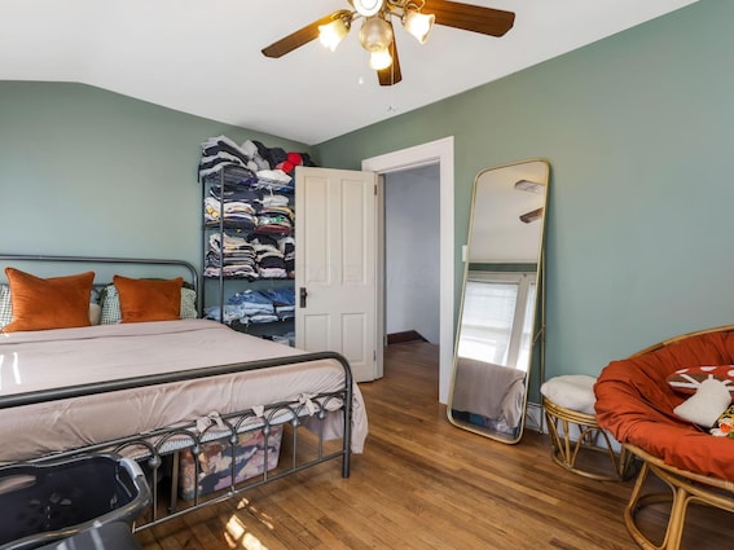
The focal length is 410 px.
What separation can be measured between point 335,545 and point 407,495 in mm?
506

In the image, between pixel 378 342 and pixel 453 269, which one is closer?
pixel 453 269

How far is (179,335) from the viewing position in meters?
2.69

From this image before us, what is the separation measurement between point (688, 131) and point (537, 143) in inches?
32.9

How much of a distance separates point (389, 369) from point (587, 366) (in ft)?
7.43

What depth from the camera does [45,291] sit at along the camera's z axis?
2.70 metres

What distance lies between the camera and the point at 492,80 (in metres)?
3.12

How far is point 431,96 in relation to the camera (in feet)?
11.1

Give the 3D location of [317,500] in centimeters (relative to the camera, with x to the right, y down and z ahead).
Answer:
(-24, 107, 196)

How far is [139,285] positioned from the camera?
3.12 meters

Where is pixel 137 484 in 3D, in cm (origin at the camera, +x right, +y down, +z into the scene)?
(-64, 58, 112)

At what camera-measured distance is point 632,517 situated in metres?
1.88

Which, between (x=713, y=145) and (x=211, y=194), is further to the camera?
(x=211, y=194)

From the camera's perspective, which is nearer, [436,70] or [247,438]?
[247,438]

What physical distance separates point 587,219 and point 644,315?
0.67 meters

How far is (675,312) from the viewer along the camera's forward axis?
92.4 inches

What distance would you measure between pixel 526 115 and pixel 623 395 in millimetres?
1994

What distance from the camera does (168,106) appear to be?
358cm

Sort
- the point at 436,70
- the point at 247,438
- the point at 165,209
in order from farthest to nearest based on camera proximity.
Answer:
the point at 165,209, the point at 436,70, the point at 247,438

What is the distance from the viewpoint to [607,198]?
2.60 meters

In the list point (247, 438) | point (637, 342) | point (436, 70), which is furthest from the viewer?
point (436, 70)

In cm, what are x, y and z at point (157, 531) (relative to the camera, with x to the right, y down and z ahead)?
(-88, 108, 170)

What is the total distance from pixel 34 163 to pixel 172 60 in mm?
1328
